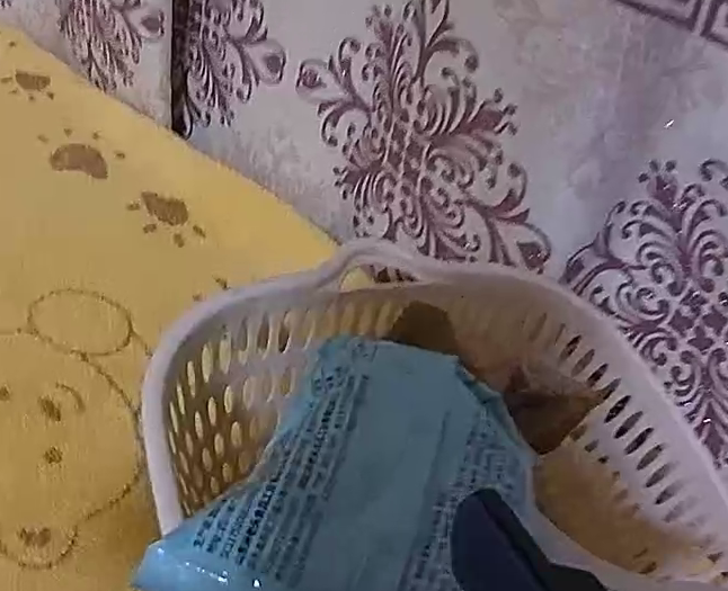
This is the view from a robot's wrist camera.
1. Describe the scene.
A white plastic basket with slotted sides holds a blue printed package and some brownish items. It sits by a yellow cloth decorated with paw prints and a cartoon animal, next to a pale surface with ornate purple patterns. A dark gripper finger reaches in from the bottom edge.
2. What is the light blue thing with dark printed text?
It is a plastic package or bag.
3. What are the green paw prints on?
The paw prints are brown, not green, and they are on the yellow cloth.
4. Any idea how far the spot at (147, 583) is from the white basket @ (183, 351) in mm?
65 millimeters
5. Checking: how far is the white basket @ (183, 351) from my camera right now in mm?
169 millimeters
